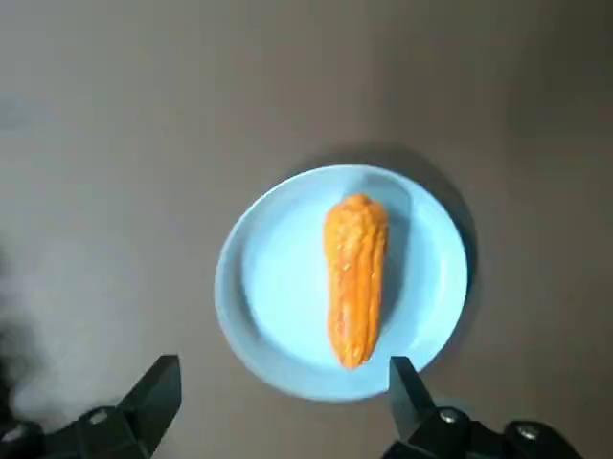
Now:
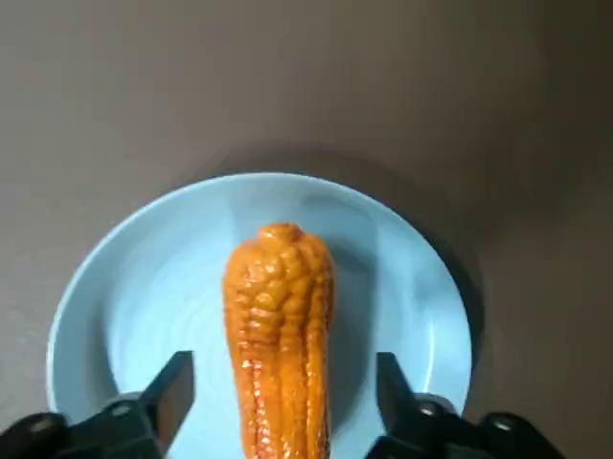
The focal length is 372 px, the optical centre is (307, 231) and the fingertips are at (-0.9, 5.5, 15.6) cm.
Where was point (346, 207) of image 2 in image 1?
[393, 185]
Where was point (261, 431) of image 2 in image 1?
[343, 311]
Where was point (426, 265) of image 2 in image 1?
[441, 221]
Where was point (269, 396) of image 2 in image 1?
[350, 292]
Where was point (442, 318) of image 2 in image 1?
[450, 254]
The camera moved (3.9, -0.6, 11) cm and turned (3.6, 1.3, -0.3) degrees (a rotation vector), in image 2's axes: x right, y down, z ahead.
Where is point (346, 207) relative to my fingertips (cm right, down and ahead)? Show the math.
Match in image 1: (393, 185)
Lens distortion: small
Corrected for the turn = (393, 185) rotated by (-3.6, -1.3, 0.3) degrees = (384, 209)
Disparity in x = 384 - 346 = 38 px
Pixels from centre = 384 - 307 = 77 px
Depth = (focal length × move right - pixels from centre × move ahead) / disparity = (372 × 3.9 - 77 × 11) / 38 = (1450.8 - 847) / 38 = 603.8 / 38 = 15.9 cm
Right of the camera = (x - centre x) × depth / focal length = (346 - 307) × 15.9 / 372 = 1.7 cm
Down from the camera = (y - centre y) × depth / focal length = (207 - 231) × 15.9 / 372 = -1.0 cm
Offset = (right, down, depth) - fingertips = (1.7, -1.0, 15.9) - (-0.9, 5.5, 15.6) = (2.6, -6.5, 0.3) cm
Between the fingers? no
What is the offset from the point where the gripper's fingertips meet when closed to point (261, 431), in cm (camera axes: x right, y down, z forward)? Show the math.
Match in image 1: (343, 311)
Lens distortion: small
Corrected for the turn = (343, 311) rotated by (-3.6, -1.3, 0.3) degrees = (335, 336)
Disparity in y = 336 - 431 = -95 px
Pixels from centre = 336 - 231 = 105 px
Depth = (focal length × move down - pixels from centre × move ahead) / disparity = (372 × (-0.6) - 105 × 11) / (-95) = (-223.2 - 1155) / (-95) = -1378.2 / (-95) = 14.5 cm
Right of the camera = (x - centre x) × depth / focal length = (261 - 307) × 14.5 / 372 = -1.8 cm
Down from the camera = (y - centre y) × depth / focal length = (431 - 231) × 14.5 / 372 = 7.8 cm
Offset = (right, down, depth) - fingertips = (-1.8, 7.8, 14.5) - (-0.9, 5.5, 15.6) = (-0.9, 2.3, -1.1) cm
Between the fingers? no
